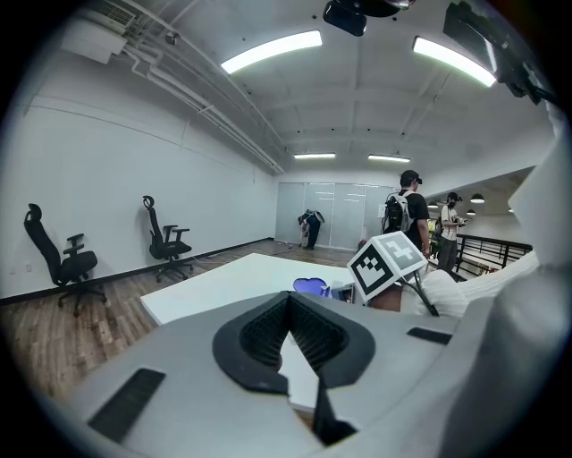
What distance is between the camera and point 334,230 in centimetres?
450.1

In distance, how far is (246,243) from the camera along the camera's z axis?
3.810 metres

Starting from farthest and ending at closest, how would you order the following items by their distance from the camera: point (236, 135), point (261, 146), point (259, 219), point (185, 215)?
point (259, 219)
point (261, 146)
point (236, 135)
point (185, 215)

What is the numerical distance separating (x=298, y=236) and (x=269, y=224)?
1189 millimetres

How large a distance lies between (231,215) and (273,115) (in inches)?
113.71

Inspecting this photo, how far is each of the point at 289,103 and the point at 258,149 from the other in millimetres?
1338

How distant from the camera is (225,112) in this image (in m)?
2.247

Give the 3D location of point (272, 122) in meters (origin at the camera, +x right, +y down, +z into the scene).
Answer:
(-0.424, -3.024, 3.267)

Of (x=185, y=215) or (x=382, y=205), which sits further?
(x=382, y=205)

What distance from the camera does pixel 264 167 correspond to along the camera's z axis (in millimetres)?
4383

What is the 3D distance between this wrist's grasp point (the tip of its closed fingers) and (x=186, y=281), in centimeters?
44.5

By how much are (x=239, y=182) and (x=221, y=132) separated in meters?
1.279

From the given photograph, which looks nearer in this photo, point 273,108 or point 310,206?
point 273,108

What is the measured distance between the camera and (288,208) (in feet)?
16.440

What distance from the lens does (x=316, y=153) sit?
3.437 meters

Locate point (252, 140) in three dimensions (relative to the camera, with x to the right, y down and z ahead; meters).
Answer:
(-0.794, -2.003, 2.743)

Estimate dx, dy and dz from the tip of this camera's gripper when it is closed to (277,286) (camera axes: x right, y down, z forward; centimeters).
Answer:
(-4.0, 14.5, 32.1)

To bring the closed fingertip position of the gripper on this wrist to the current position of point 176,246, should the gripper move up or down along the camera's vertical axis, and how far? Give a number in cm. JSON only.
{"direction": "down", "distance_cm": 20.4}

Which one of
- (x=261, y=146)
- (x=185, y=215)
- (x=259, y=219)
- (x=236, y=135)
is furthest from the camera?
(x=259, y=219)

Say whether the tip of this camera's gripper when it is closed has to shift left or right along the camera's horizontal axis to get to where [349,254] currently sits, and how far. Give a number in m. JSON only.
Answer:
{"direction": "right", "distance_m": 1.911}

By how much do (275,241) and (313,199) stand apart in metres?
2.045

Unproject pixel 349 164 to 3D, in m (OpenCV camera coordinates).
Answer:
(2.184, -2.244, 4.253)

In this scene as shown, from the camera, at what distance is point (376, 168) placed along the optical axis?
12.912 ft

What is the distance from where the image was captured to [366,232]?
13.553 ft

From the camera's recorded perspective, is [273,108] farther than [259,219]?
No

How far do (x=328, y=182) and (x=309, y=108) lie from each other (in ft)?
8.061

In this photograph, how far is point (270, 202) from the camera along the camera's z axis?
4898 mm
